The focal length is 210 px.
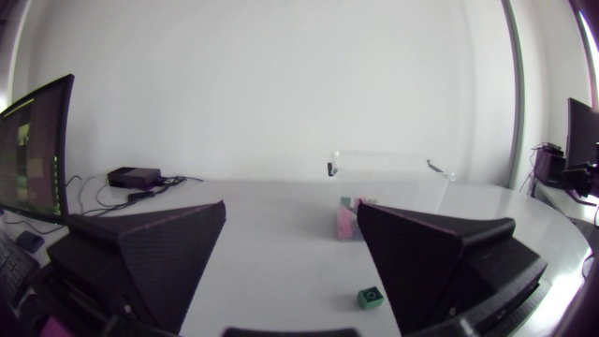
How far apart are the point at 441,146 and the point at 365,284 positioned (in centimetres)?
80.4

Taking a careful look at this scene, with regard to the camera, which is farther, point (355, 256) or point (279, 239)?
point (279, 239)

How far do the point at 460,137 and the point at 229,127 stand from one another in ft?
3.506

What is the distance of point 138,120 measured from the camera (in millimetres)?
760

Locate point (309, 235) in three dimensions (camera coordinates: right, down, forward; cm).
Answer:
(4.4, 19.6, 47.6)

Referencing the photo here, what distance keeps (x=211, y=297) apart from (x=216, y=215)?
29.3 cm

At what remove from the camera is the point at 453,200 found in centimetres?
59.5

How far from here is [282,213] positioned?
580 mm

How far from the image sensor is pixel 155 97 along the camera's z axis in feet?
2.438

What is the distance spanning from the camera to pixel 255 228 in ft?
1.629

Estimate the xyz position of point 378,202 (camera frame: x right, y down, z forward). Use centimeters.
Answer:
(18.1, 10.3, 40.3)

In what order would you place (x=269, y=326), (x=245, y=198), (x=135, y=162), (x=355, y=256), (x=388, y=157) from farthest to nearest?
(x=135, y=162) > (x=245, y=198) > (x=388, y=157) > (x=355, y=256) > (x=269, y=326)

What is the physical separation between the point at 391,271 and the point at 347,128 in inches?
29.75

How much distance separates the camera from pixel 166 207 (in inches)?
22.30

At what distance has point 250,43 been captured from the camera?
2.338ft

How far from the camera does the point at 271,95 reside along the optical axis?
0.758 meters

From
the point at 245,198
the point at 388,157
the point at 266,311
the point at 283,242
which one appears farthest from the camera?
the point at 245,198

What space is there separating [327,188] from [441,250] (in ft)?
2.412

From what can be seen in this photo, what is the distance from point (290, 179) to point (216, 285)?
21.82 inches

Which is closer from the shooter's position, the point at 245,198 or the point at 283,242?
the point at 283,242

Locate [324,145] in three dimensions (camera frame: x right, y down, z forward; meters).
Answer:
(0.128, -0.027, 0.801)

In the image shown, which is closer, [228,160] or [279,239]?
[279,239]

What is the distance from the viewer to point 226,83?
744 millimetres
